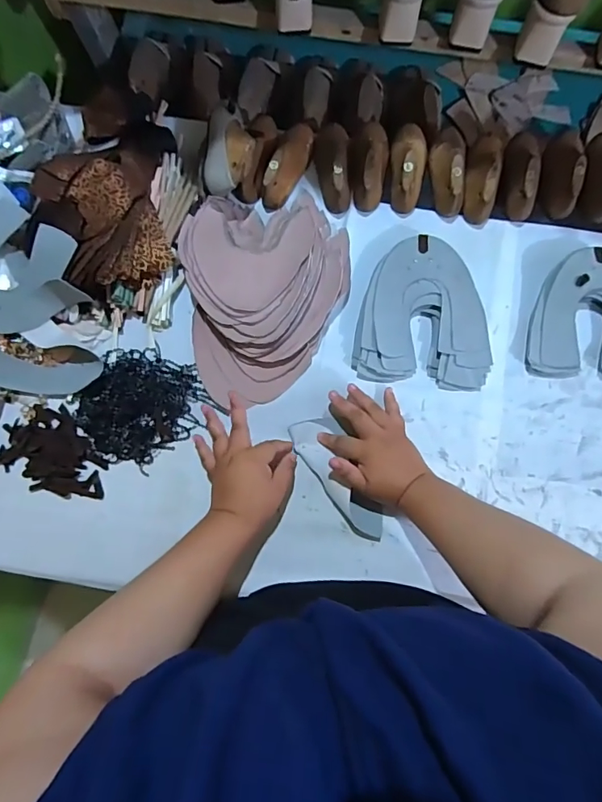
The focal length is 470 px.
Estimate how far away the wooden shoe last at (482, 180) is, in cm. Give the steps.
Endpoints: (487, 134), (477, 226)
Physical span ≈ 13.2 cm
Span in the image = √((487 - 477)² + (226 - 134)²) = 93 px
Depth = focal length · physical span / span in the image = 470 · 13.2 / 93 = 66.7 cm
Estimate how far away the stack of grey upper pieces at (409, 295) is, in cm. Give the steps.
Endpoints: (439, 239), (439, 387)
Physical span ≈ 20.3 cm
Span in the image = 387 - 239 = 148 px
Depth = focal length · physical span / span in the image = 470 · 20.3 / 148 = 64.5 cm
